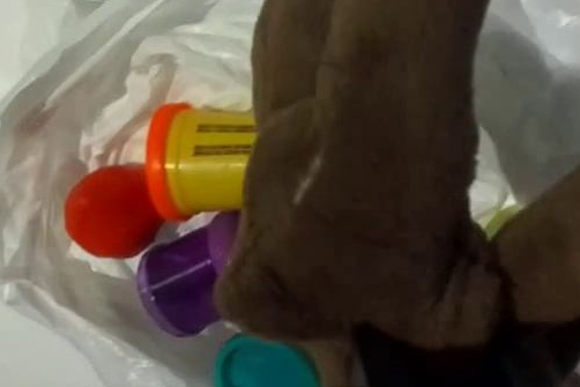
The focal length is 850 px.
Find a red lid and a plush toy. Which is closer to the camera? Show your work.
Red lid: pixel (111, 220), depth ≈ 37.6 cm
Plush toy: pixel (363, 248), depth ≈ 14.6 cm
Depths: 14.6 < 37.6
Closer to the camera: plush toy
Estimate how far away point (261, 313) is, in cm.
15.6
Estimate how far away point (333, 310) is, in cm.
15.3
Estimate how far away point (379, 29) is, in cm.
12.7
